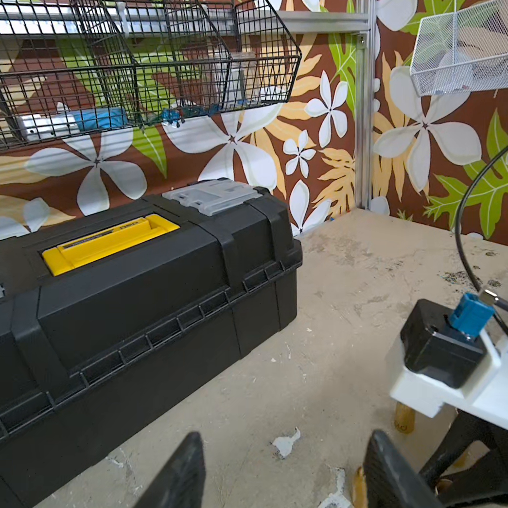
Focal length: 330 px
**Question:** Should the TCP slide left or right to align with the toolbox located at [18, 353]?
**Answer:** left

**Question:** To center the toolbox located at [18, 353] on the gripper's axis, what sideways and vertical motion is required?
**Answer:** 20.8 centimeters to the left, 8.2 centimeters down

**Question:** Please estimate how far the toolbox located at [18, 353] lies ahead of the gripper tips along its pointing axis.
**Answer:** 13.3 centimeters

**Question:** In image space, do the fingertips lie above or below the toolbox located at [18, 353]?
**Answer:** below

